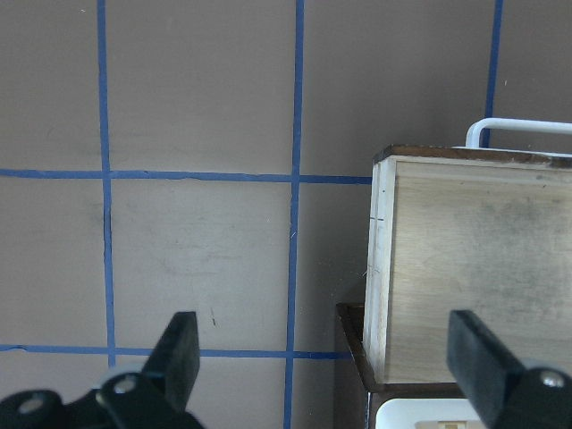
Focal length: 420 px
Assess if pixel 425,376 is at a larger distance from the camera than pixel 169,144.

no

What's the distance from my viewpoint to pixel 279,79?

I'd say 20 inches.

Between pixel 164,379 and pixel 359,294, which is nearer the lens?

It's pixel 164,379.

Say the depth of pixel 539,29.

It's 20 inches away.

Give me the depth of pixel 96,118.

20 inches from the camera.

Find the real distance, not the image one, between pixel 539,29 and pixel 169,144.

Roughly 19 inches in a straight line.

